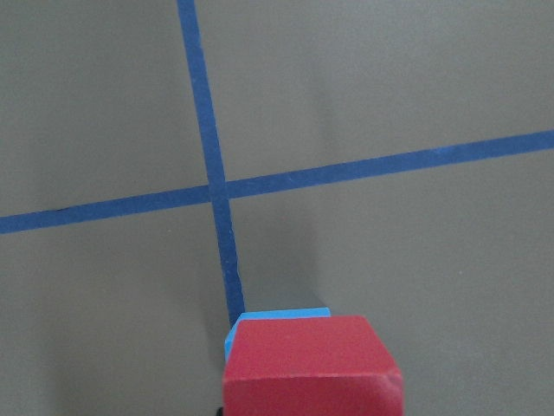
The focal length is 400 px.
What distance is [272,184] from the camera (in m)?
0.23

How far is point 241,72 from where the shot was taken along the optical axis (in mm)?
230

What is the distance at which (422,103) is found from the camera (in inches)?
8.78

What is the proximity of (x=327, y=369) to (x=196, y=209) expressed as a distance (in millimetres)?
136

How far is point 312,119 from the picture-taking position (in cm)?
22.7

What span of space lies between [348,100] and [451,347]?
0.15 meters

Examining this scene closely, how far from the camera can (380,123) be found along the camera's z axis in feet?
0.74

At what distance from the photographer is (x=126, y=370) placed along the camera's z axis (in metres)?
0.24

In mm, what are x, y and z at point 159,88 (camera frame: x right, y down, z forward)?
(-68, -70, 233)

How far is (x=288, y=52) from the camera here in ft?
0.75

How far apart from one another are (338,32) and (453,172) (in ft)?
0.33

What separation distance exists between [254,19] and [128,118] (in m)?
0.09

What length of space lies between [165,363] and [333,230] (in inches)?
4.92

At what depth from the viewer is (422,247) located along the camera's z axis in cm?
22.4

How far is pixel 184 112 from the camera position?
0.23 meters

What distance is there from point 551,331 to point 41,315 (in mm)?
293

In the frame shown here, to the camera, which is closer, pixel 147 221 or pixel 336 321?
pixel 336 321

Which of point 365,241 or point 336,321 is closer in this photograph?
point 336,321

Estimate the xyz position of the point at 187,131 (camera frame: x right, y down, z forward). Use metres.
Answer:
(-0.052, -0.045, 0.233)

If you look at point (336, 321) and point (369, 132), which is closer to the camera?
point (336, 321)

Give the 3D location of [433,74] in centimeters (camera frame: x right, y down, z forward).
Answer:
(8.7, -7.5, 22.2)
